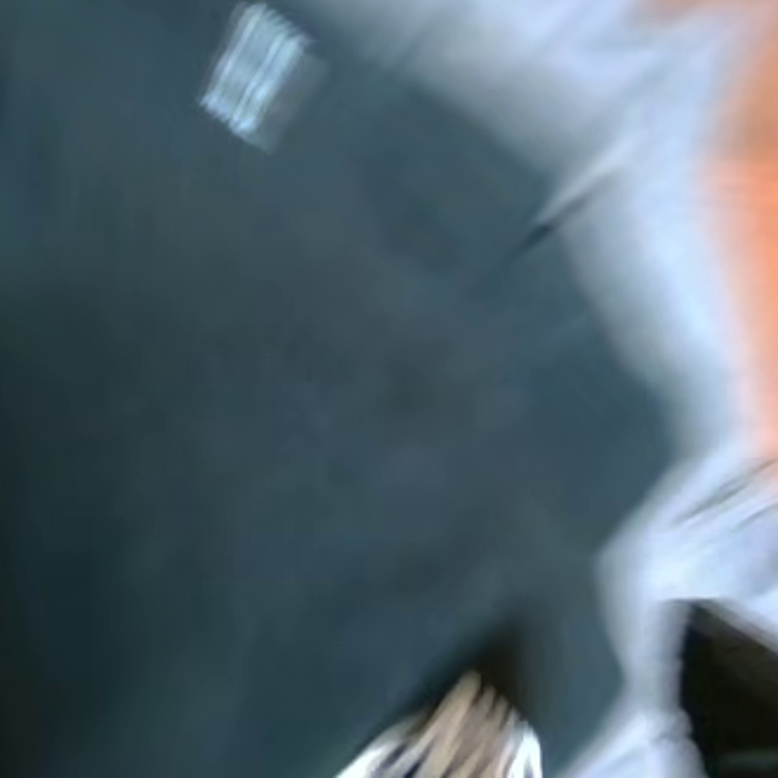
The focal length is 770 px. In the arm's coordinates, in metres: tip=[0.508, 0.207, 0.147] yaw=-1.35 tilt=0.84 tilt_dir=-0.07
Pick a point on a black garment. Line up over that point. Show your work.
Black garment: at (130, 427)
Spot straight below the gripper: (178, 620)
Gap right in the picture: about -0.020 m
Gap up in the picture: about 0.065 m
Picture right, in the arm's axes = (cos(yaw), sin(yaw)) = (cos(-1.35), sin(-1.35)) = (0.219, -0.976)
Picture up, in the arm's axes = (-sin(yaw), cos(yaw)) = (0.976, 0.219)
Move = gap right * picture right + gap up * picture up = -0.020 * (0.219, -0.976) + 0.065 * (0.976, 0.219) = (0.059, 0.034) m
Target = tip + move = (0.508, 0.207) + (0.059, 0.034) = (0.567, 0.241) m
Distance to move = sqrt(0.059^2 + 0.034^2) = 0.068 m
Lined up already (within 0.02 m)? 0.068 >= 0.02, so no
